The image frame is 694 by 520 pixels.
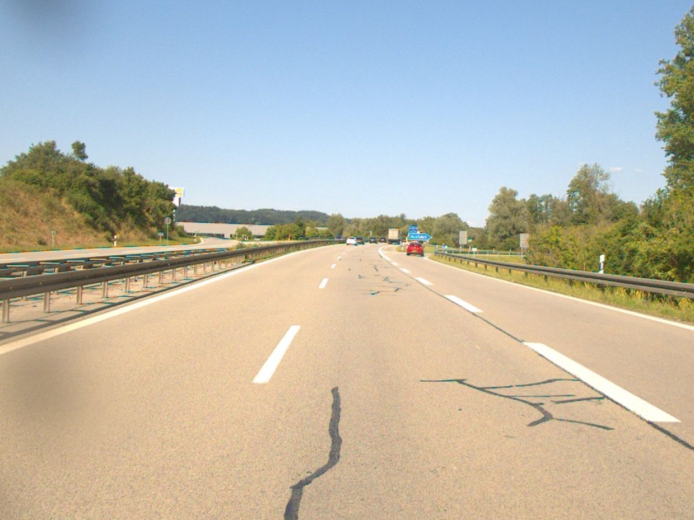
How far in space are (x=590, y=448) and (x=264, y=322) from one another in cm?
1003

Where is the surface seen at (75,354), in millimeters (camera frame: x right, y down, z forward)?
(-3436, 1136, 11612)

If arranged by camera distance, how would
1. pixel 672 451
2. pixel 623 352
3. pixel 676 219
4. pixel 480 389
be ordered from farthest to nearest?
pixel 676 219, pixel 623 352, pixel 480 389, pixel 672 451

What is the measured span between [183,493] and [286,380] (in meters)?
4.36

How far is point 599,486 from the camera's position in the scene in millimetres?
5702

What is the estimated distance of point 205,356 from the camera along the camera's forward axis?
1158cm

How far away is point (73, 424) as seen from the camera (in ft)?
24.4

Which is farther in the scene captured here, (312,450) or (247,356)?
(247,356)

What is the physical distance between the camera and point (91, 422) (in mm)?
7466

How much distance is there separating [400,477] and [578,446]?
64.4 inches

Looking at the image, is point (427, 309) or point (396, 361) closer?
point (396, 361)

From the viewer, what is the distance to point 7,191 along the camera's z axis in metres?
75.6

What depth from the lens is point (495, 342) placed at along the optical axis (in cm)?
1361

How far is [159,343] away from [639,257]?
39.2 m

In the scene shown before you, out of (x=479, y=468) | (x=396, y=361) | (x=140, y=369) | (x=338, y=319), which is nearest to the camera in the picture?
(x=479, y=468)

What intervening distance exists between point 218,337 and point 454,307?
8.48 meters

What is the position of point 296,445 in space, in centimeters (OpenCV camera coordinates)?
(-37, 132, 681)

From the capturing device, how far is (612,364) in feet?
37.5

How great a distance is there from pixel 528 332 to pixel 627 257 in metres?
35.1

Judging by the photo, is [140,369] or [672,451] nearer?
[672,451]

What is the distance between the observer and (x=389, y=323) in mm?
16568

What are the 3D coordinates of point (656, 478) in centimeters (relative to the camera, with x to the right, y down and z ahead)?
(203, 136, 591)

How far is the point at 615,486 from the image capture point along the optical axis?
5733 millimetres
